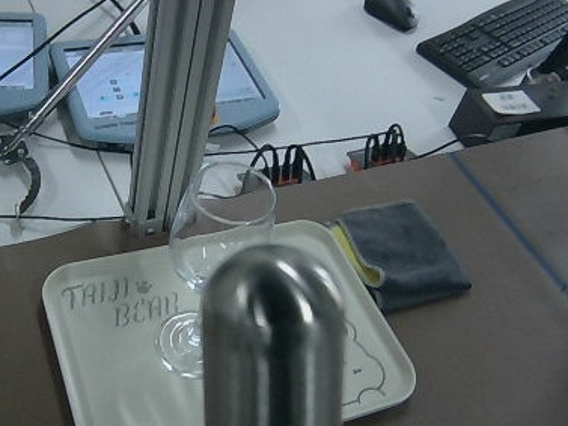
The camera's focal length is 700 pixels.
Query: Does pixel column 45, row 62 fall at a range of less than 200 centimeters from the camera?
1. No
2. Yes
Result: 2.
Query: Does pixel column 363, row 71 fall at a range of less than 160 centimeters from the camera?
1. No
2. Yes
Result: 2.
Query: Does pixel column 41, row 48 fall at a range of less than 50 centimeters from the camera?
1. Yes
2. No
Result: 2.
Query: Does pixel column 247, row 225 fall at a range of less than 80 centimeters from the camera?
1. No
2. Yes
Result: 2.
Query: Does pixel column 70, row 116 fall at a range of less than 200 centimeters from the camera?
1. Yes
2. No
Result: 1.
